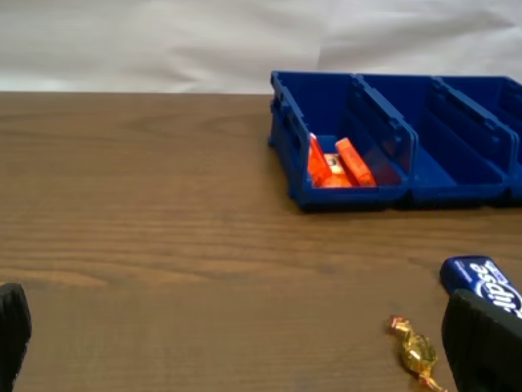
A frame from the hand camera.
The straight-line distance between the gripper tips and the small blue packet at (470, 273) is 28.9 cm.
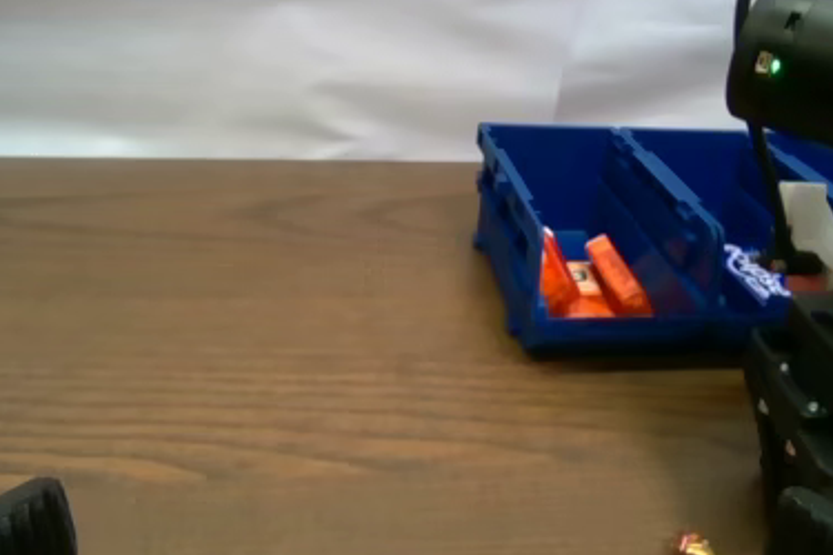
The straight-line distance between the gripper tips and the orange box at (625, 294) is 34.2 cm.
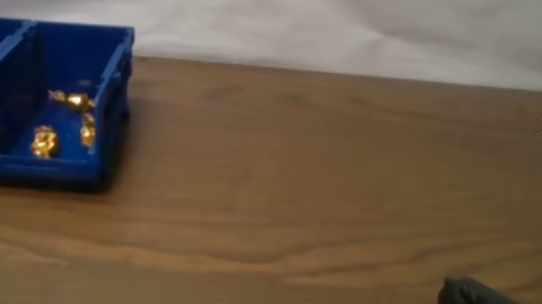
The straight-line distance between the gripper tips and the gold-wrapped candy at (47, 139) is 35.0 cm.
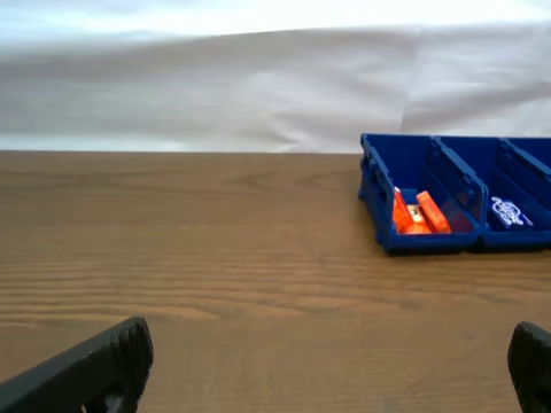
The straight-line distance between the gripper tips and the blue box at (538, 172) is 42.3 cm.
